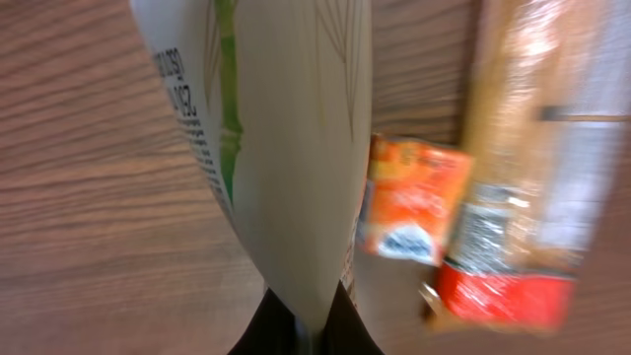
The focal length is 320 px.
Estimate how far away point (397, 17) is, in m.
0.18
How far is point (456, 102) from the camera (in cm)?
19.9
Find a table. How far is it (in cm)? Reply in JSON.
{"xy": [89, 217], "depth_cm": 22.0}
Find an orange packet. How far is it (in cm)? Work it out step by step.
Position in the image: (414, 197)
Edge pixels: (402, 258), (423, 141)
Size in the image = √((423 − 402)² + (258 − 141)²) = 119 px
Real size ≈ 7.5 cm
Distance = focal length × real size / size in the image = 320 × 7.5 / 119 = 20.2 cm
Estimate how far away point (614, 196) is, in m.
0.23
